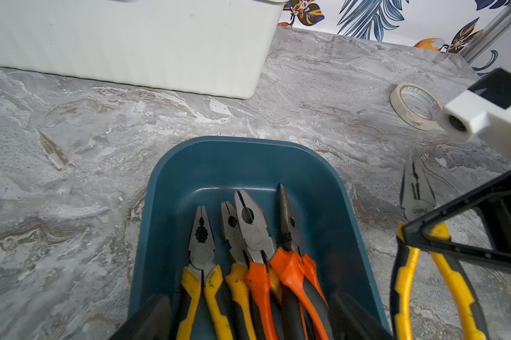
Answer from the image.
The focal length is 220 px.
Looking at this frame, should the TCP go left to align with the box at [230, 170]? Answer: Yes.
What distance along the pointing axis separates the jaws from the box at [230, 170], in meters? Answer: ~0.143 m.
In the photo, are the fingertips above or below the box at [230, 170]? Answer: Below.
